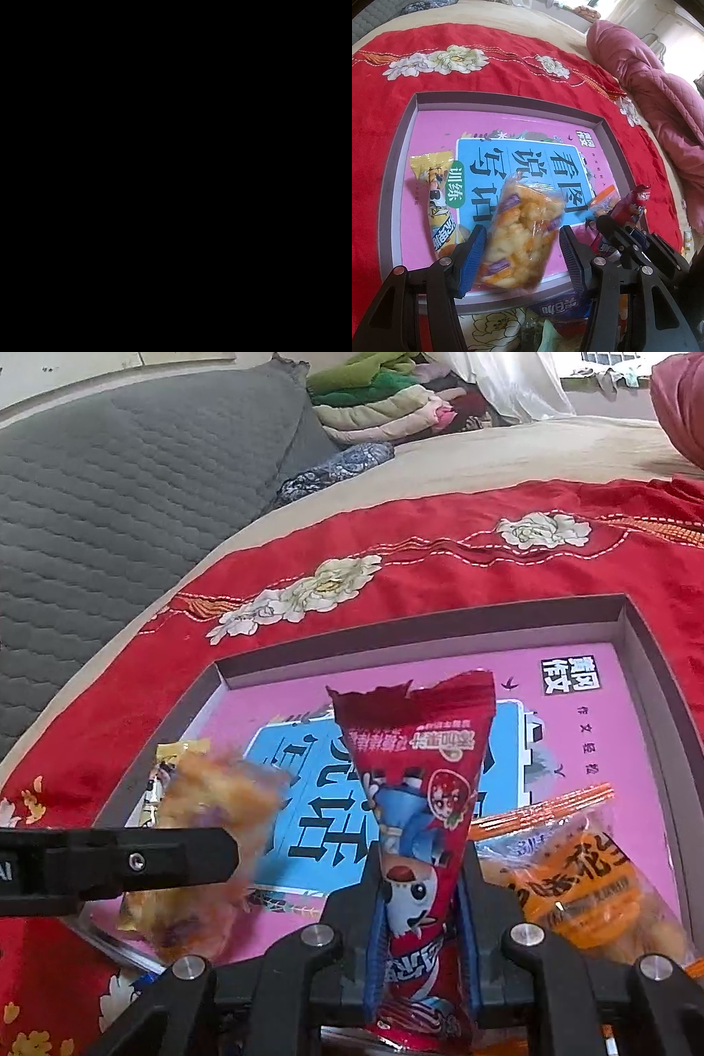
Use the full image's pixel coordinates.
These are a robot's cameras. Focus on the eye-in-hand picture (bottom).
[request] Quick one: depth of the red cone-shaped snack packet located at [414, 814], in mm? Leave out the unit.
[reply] 86
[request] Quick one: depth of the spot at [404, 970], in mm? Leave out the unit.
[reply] 87
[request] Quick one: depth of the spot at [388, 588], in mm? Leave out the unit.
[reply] 357
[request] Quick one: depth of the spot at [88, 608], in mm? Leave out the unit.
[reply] 672
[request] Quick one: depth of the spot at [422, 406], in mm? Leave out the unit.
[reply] 1427
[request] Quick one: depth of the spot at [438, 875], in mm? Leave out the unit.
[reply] 84
